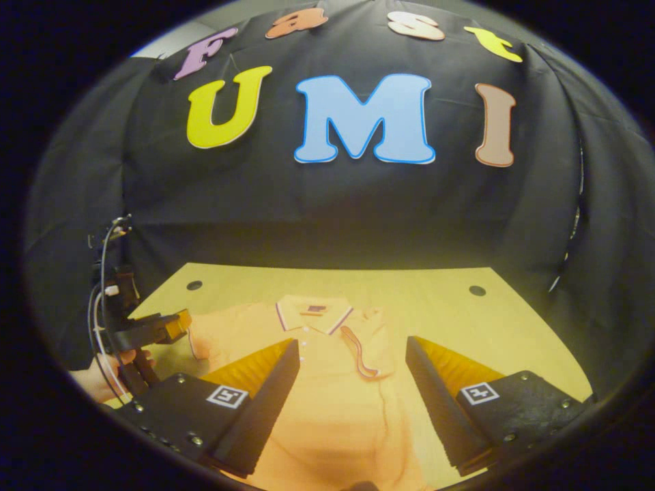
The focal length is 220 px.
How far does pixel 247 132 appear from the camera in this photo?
50.3cm

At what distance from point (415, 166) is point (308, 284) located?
442 mm

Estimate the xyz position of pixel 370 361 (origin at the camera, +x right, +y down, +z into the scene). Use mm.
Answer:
(66, 213, 303)

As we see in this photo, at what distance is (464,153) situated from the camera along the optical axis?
43.7cm

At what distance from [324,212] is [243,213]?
236mm

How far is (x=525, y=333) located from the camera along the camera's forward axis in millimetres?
302

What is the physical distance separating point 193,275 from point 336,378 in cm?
55.7

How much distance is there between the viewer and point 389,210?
21.34 inches

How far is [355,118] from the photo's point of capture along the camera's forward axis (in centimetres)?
45.0

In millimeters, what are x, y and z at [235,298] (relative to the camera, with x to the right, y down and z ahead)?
(-237, 149, 508)

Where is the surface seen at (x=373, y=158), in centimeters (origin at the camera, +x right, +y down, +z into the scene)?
(10.8, -24.3, 48.7)

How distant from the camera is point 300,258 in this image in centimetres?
63.4

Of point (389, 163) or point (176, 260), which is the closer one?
point (389, 163)

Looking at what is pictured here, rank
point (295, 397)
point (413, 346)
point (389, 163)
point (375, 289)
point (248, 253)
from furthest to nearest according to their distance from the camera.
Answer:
point (248, 253), point (375, 289), point (389, 163), point (295, 397), point (413, 346)

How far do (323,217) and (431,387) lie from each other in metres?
0.524

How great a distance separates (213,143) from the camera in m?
0.517

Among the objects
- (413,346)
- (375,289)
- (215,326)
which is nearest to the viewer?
(413,346)

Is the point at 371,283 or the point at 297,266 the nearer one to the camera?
the point at 371,283

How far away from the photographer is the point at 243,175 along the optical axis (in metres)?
0.549

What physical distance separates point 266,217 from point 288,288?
227 mm

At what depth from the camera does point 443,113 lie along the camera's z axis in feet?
1.307

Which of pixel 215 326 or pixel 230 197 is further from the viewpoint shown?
pixel 230 197

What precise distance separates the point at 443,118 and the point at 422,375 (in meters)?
0.596
